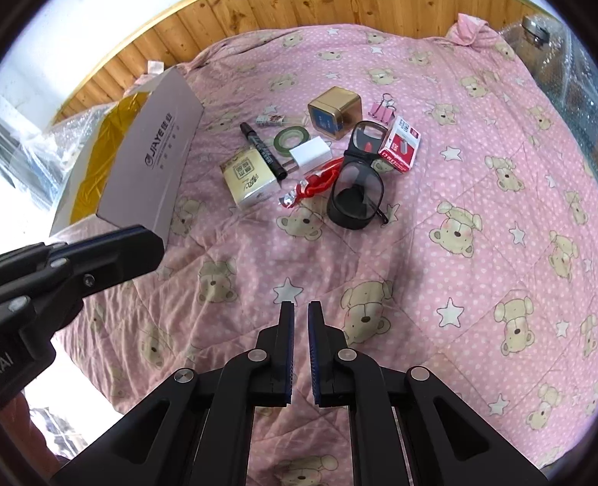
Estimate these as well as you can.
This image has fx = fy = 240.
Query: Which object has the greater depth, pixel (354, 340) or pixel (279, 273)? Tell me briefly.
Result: Pixel (279, 273), it's more distant.
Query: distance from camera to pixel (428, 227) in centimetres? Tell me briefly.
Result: 21.7 centimetres, roughly.
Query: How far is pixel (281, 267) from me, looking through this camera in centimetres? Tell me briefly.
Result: 24.1 centimetres from the camera.
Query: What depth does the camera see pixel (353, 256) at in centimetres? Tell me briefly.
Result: Somewhere near 22.8 centimetres.
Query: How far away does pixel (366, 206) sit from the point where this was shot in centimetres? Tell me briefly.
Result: Somewhere near 23.8 centimetres.
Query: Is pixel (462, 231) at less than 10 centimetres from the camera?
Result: no
